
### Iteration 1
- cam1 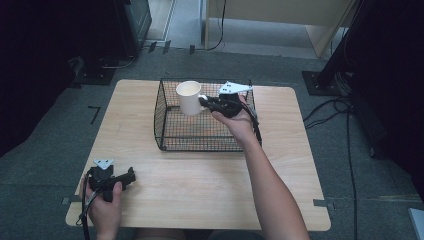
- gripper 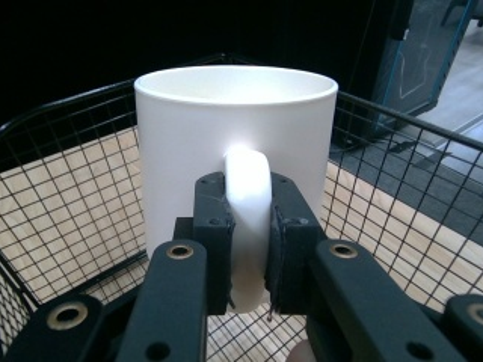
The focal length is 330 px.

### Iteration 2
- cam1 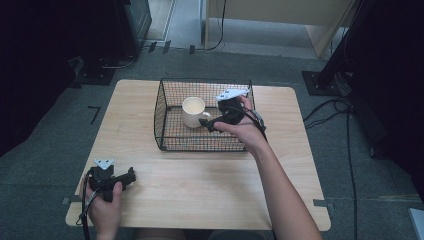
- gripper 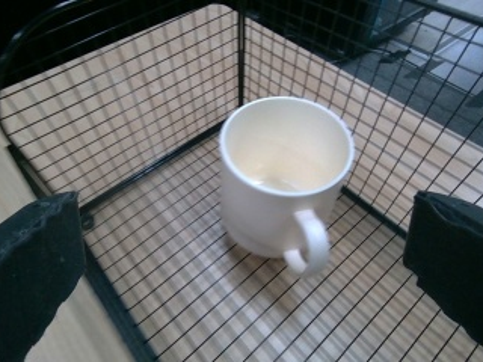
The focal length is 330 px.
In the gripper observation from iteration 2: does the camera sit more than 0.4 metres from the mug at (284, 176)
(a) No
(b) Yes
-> (a) No
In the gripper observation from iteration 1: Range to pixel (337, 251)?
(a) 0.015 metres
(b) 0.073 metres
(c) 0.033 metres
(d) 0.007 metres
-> (b) 0.073 metres
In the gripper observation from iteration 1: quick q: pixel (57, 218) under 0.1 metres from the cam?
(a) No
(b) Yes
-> (a) No
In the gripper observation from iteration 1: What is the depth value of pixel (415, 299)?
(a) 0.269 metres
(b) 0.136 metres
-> (a) 0.269 metres
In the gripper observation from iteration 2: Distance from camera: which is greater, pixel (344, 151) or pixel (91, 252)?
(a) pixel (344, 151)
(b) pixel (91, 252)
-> (b) pixel (91, 252)
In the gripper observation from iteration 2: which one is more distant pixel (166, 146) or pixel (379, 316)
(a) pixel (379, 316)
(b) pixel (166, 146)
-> (b) pixel (166, 146)
